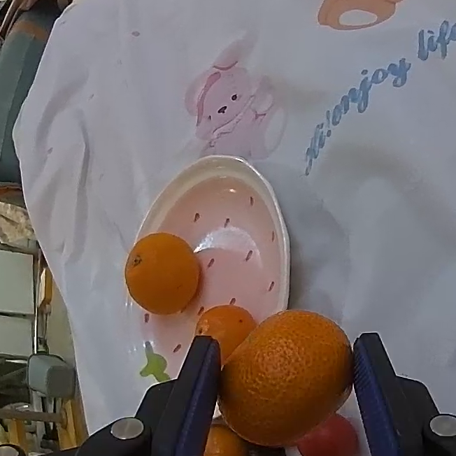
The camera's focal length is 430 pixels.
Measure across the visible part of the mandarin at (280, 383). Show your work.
True size ~ 4.3 cm
Endpoints: (233, 431), (338, 326)
Size in the image = sqrt((338 - 233)**2 + (431 - 326)**2) = 148 px
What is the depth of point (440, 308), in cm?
18.5
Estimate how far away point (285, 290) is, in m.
0.239
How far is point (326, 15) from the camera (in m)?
0.275
